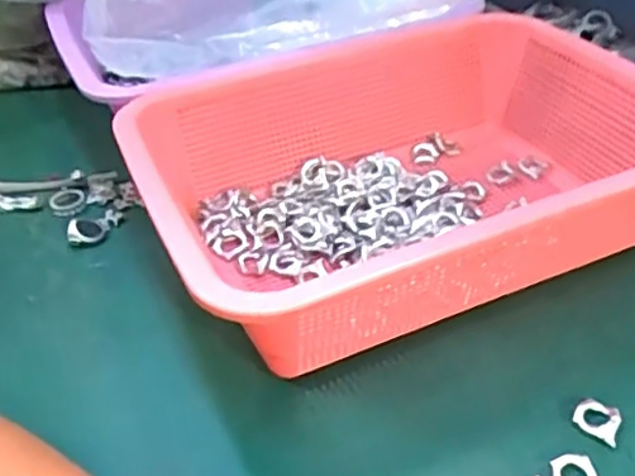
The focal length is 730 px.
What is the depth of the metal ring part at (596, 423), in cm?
33.7
